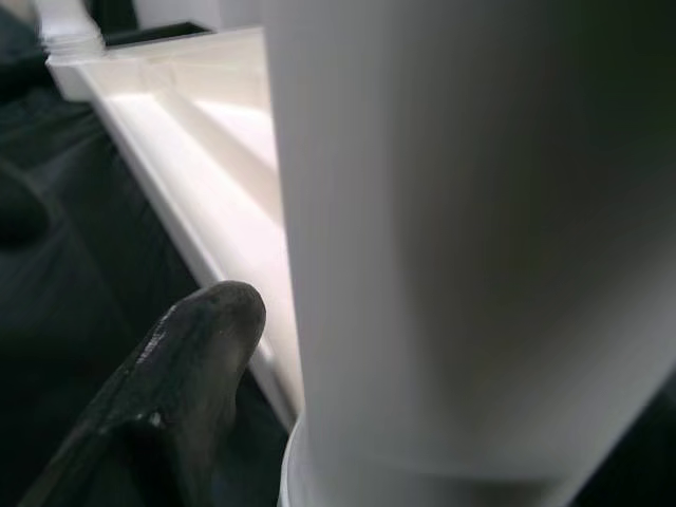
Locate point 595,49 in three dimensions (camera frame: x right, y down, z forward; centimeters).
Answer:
(3.7, -2.9, 6.2)

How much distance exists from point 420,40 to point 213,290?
60 millimetres

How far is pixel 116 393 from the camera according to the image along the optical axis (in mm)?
65

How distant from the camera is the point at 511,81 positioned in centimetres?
6.5

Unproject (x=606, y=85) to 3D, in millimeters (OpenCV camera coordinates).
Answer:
(39, -24, 63)

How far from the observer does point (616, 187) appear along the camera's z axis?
0.065 m

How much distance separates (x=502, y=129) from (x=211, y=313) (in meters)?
0.055

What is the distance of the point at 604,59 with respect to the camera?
0.204ft

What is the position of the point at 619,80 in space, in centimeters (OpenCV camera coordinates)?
(4.1, -2.4, 6.2)

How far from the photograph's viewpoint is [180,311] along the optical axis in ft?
0.256

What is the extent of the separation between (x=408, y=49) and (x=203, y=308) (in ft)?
0.191

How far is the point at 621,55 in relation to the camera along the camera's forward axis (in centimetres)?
6.2

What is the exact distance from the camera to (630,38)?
0.062 m

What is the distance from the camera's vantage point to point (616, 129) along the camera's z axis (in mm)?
63

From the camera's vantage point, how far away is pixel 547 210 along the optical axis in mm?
66

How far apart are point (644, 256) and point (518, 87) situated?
4.6cm
